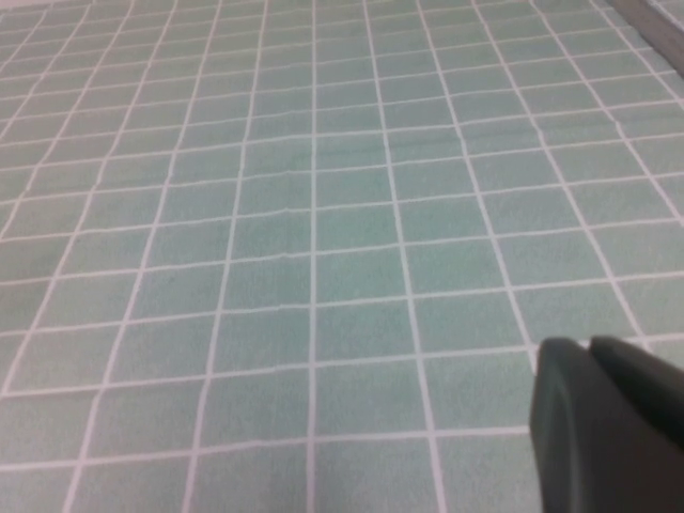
Input: How far does the camera sit from pixel column 119, row 127?
Output: Approx. 507mm.
Input: Measure the straight-line distance from pixel column 281, row 19 to pixel column 659, row 22.
Output: Approx. 336mm.
Input: Checking: how far is pixel column 659, row 22 from my camera right now?
Output: Approx. 517mm.
Input: Looking at this photo, what's the depth of pixel column 281, row 19?
Output: Approx. 637mm.
Input: Which of pixel column 197, row 233 and pixel column 103, row 148 is at the greater distance from the camera?
Output: Pixel column 103, row 148.
